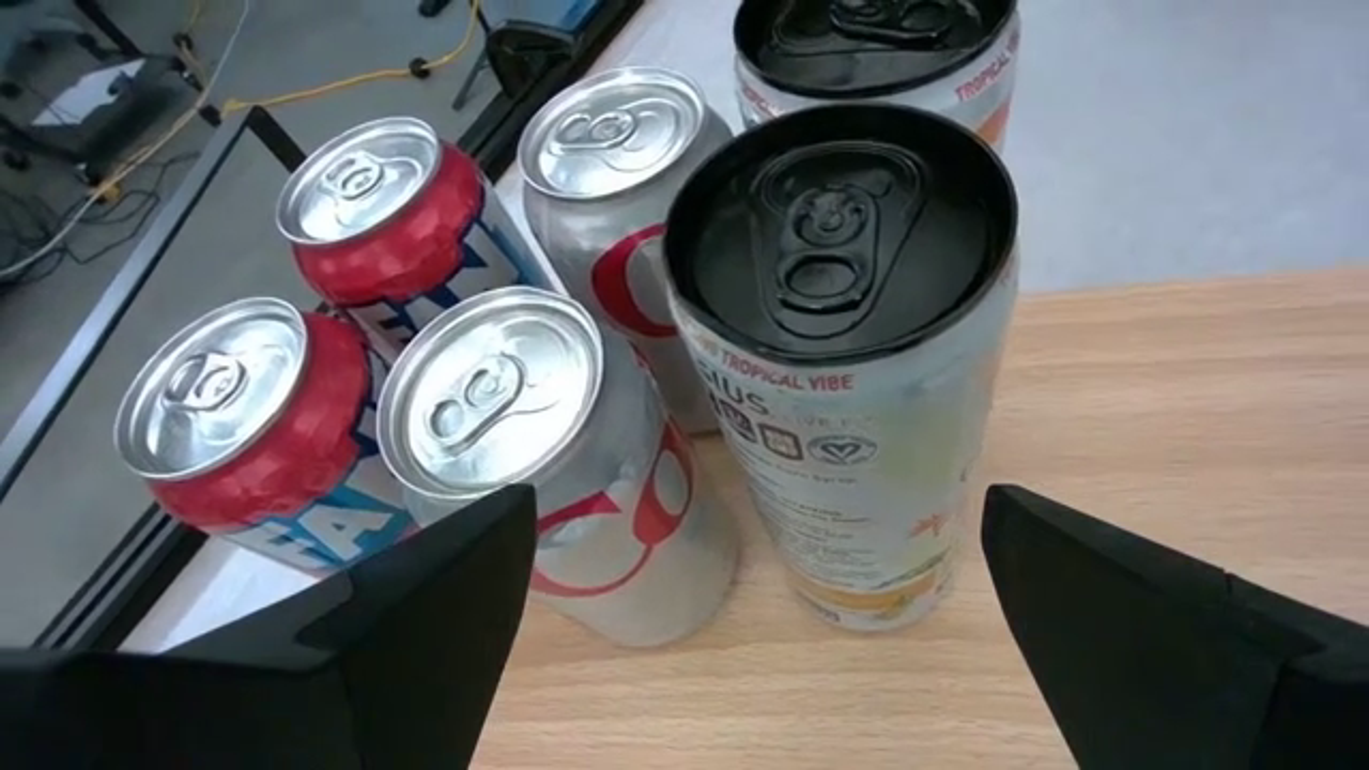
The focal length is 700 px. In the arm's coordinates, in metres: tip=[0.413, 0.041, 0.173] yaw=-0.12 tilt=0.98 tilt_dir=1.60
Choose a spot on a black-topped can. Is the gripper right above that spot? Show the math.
Black-topped can: pixel (839, 364)
Going straight down, the gripper lands at: (816, 689)
Offset right in the image: about 0.016 m
Offset up in the image: about 0.010 m
Image right, in the arm's axes = (cos(yaw), sin(yaw)) = (cos(-0.12), sin(-0.12)) = (0.993, -0.120)
Image up, in the arm's axes = (-sin(yaw), cos(yaw)) = (0.120, 0.993)
Move = offset right * image right + offset up * image up = 0.016 * (0.993, -0.120) + 0.010 * (0.120, 0.993) = (0.017, 0.008) m
Goal = tip + move = (0.413, 0.041) + (0.017, 0.008) = (0.430, 0.049) m
Distance to move = sqrt(0.017^2 + 0.008^2) = 0.019 m
Lined up (within 0.02 m)? 0.019 < 0.02, so yes
